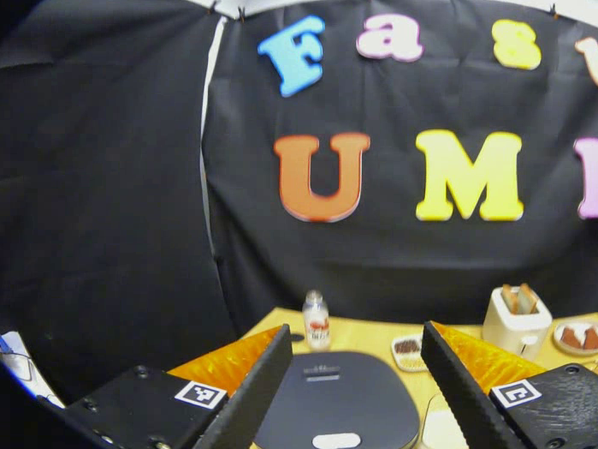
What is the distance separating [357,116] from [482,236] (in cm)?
55.2

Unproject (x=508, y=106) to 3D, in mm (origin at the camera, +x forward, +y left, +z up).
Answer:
(556, -593, 397)

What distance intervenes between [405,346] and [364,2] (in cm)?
124.3

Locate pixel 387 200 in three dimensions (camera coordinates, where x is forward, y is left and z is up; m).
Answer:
(0.750, -0.253, 0.076)

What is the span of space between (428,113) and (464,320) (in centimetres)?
72.8

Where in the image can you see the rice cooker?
(336,411)

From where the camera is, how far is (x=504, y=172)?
59.3 centimetres

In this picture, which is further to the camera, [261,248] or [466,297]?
[261,248]

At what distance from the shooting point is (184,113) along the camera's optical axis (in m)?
0.849

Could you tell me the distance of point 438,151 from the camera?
661 millimetres

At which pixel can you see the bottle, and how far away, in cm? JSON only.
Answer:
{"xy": [316, 321], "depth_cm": 53.8}

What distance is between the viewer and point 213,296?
40.75 inches

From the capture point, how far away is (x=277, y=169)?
87.4 centimetres

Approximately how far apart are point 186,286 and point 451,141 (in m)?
1.031

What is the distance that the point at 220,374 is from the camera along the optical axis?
0.096 metres

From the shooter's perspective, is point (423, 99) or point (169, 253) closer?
point (423, 99)

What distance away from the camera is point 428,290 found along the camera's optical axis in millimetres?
707

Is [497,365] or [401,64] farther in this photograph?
[401,64]

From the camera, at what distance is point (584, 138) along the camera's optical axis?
1.448 feet
